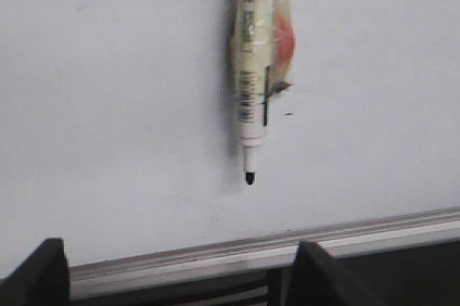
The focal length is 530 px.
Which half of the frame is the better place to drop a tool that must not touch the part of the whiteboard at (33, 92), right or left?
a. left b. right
b
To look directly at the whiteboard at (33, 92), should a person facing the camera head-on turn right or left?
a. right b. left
a
